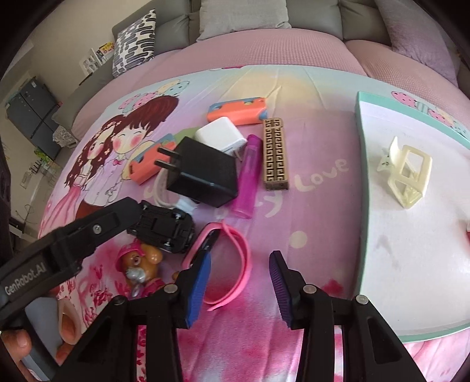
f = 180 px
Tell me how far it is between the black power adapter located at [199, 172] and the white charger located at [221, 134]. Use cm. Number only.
6.4
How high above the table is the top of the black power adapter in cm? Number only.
5.2
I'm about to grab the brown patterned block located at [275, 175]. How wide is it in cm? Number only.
1.9
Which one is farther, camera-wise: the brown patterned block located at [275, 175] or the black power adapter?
brown patterned block
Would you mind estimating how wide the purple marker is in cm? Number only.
1.8
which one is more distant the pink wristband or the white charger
white charger
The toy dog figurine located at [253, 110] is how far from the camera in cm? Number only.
17.8
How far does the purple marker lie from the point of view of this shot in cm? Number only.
14.1
